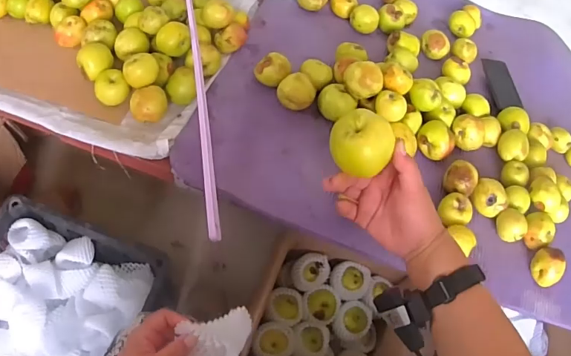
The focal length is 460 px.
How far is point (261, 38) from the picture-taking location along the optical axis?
90.6 centimetres

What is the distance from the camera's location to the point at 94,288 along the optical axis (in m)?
0.731

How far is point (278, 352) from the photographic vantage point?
0.809m

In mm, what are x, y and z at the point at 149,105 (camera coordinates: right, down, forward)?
(-218, -118, 704)

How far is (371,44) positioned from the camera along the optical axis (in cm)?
94.9

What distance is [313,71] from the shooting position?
786mm

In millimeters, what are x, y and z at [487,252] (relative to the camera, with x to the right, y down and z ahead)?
(344, 122, 709)

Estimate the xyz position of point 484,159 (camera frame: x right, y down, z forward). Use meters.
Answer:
(0.381, -0.036, 0.813)

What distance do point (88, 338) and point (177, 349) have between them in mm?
341

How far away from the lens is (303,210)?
723mm

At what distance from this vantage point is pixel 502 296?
67.6 centimetres

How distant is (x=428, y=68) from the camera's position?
3.125ft

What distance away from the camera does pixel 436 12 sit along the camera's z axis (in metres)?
1.080
